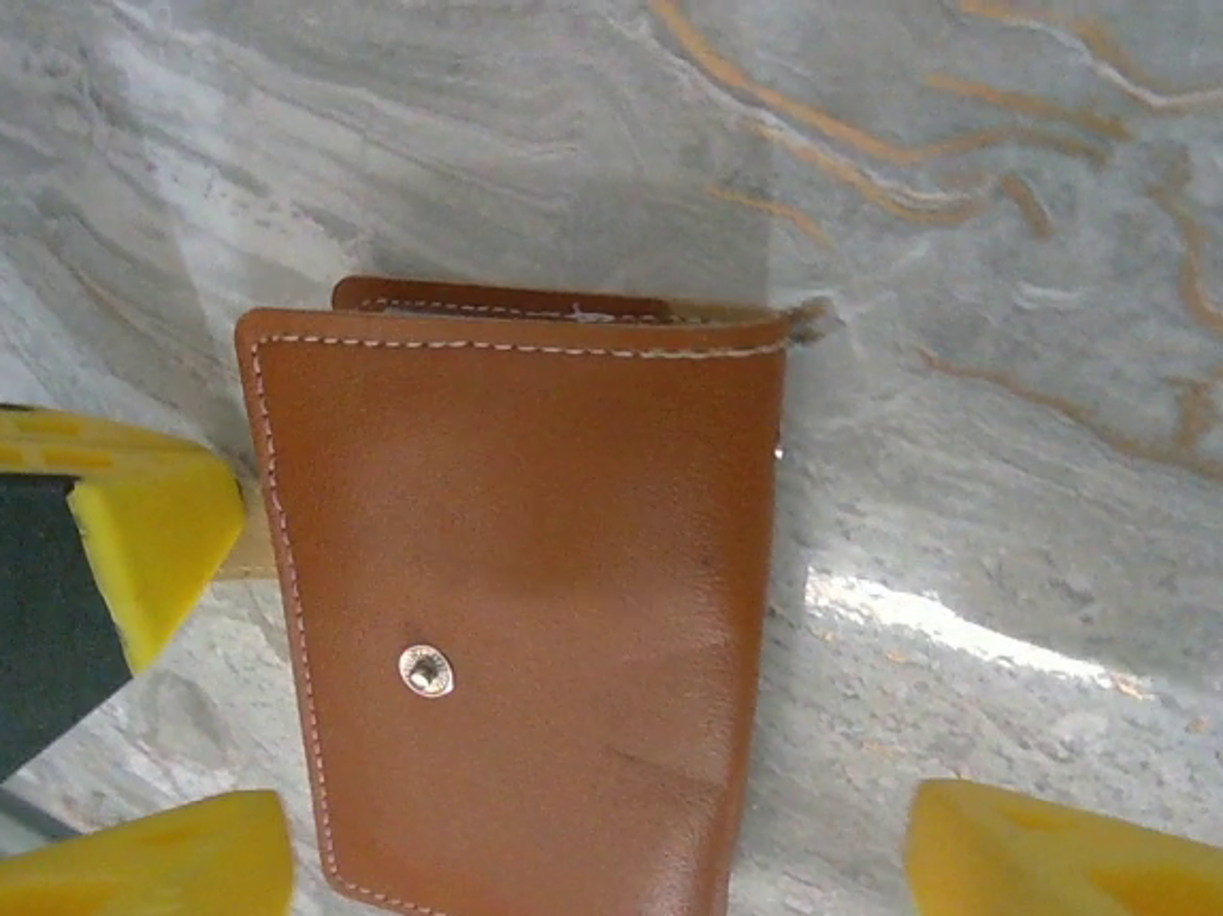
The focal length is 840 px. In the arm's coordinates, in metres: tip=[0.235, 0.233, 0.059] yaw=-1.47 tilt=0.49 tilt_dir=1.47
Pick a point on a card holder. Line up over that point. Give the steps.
Card holder: at (518, 480)
Spot straight below the gripper: (686, 708)
Offset right in the image ≈ -0.021 m
Offset up in the image ≈ 0.032 m
Image right, in the arm's axes = (cos(yaw), sin(yaw)) = (cos(-1.47), sin(-1.47)) = (0.101, -0.995)
Image up, in the arm's axes = (-sin(yaw), cos(yaw)) = (0.995, 0.101)
Move = offset right * image right + offset up * image up = -0.021 * (0.101, -0.995) + 0.032 * (0.995, 0.101) = (0.030, 0.024) m
Target = tip + move = (0.235, 0.233) + (0.030, 0.024) = (0.265, 0.257) m
Length of the move = sqrt(0.030^2 + 0.024^2) = 0.038 m
Lined up to begin with (within 0.02 m)? 0.038 >= 0.02, so no
